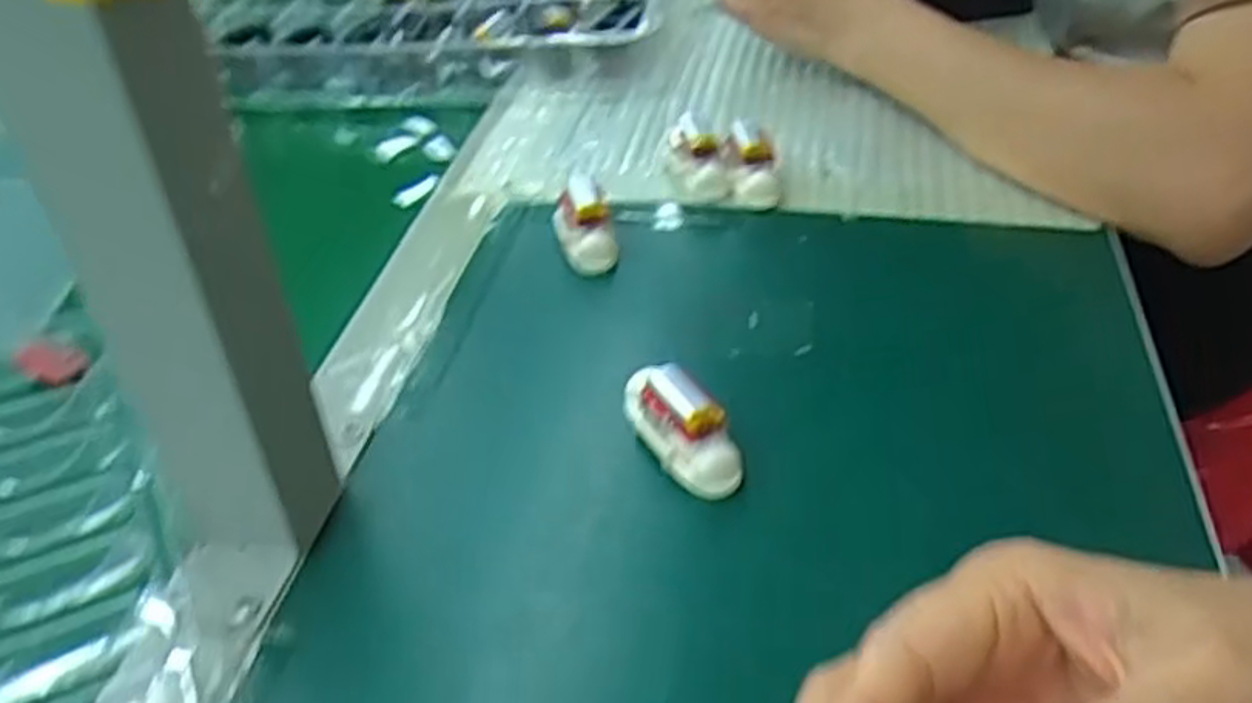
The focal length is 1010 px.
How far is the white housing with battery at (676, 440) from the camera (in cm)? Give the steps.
Edge pixels: (639, 369), (734, 492)
Real size ≈ 5.7 cm
Apparent size = √((734 - 639)² + (492 - 369)²) = 155 px
Distance = focal length · real size / apparent size = 1010 · 5.7 / 155 = 37.1 cm
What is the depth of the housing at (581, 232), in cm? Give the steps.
Edge pixels: (571, 175), (596, 276)
Real size ≈ 4.9 cm
Apparent size = √((596 - 571)² + (276 - 175)²) = 104 px
Distance = focal length · real size / apparent size = 1010 · 4.9 / 104 = 47.6 cm
